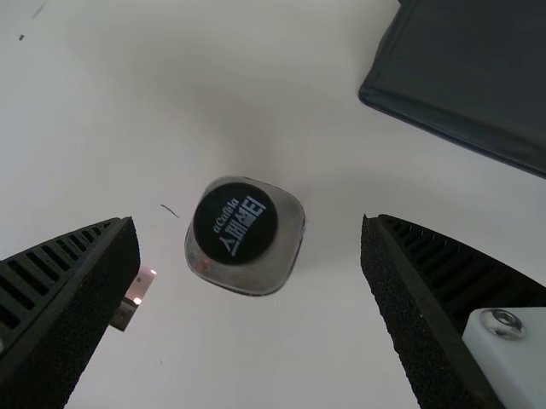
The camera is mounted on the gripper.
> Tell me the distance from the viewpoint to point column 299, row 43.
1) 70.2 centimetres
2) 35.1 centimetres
2) 35.1 centimetres
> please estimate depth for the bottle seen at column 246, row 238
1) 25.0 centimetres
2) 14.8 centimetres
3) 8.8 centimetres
2) 14.8 centimetres
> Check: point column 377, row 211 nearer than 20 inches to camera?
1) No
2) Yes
2) Yes
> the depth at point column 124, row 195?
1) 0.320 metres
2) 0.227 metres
1) 0.320 metres
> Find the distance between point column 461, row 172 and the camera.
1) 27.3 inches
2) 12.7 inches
2) 12.7 inches
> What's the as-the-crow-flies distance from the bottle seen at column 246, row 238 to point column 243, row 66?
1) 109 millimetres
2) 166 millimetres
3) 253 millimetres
3) 253 millimetres
